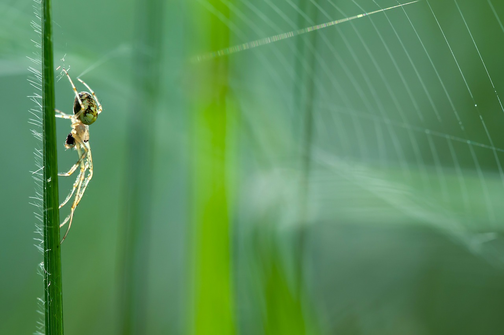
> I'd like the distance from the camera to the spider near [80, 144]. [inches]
The camera is 2.7 inches from the spider near [80, 144].
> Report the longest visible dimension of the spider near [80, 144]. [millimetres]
It measures roughly 20 millimetres.
